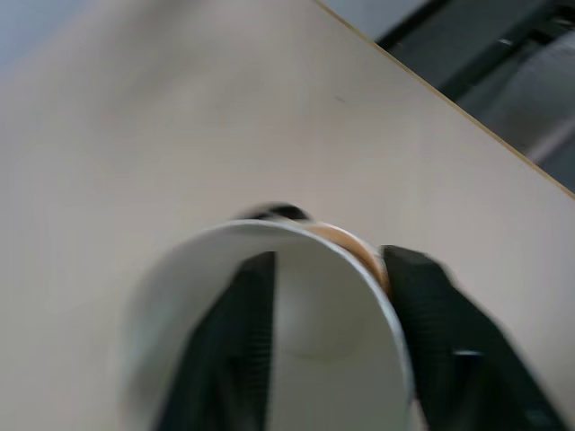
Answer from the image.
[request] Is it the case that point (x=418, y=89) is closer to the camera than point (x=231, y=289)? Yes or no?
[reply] no
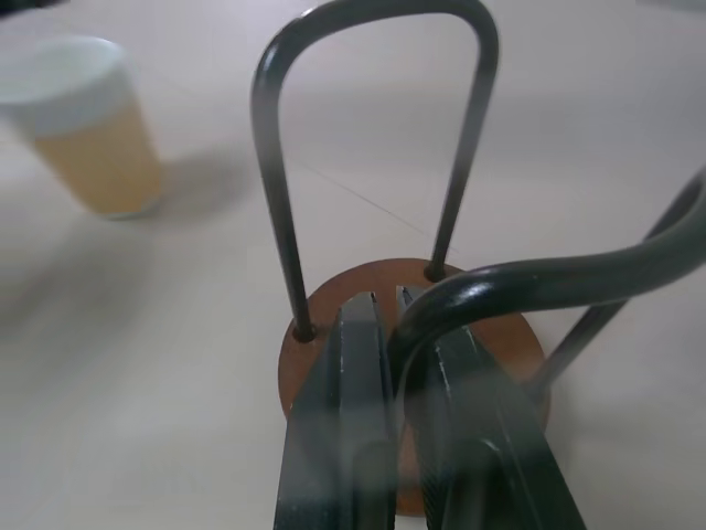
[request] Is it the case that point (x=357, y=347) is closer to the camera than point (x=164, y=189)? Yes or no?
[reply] yes
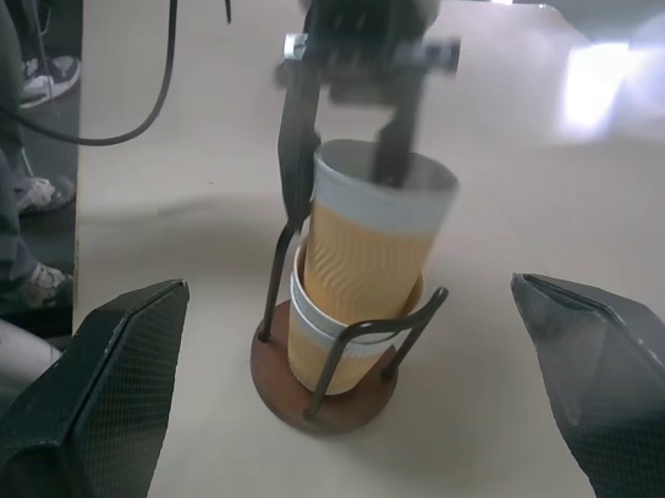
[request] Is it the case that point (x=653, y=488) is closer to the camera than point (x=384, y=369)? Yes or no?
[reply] yes
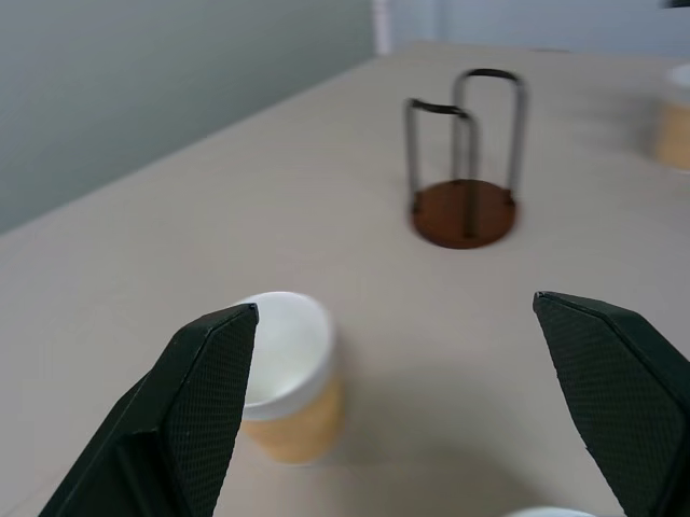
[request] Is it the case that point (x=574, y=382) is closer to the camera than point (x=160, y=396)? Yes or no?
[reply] no
